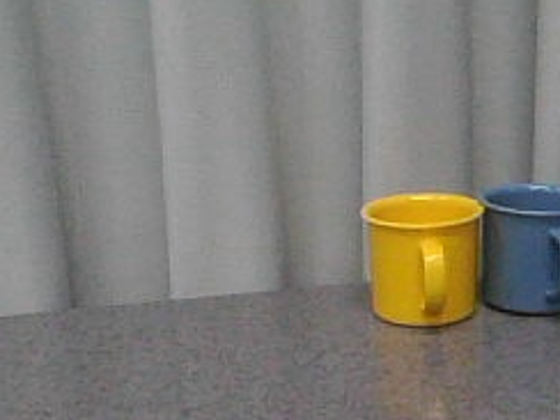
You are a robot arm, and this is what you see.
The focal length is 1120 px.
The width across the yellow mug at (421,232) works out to 0.067 meters.
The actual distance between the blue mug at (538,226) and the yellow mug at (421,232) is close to 0.073 meters.
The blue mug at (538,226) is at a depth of 0.680 meters.
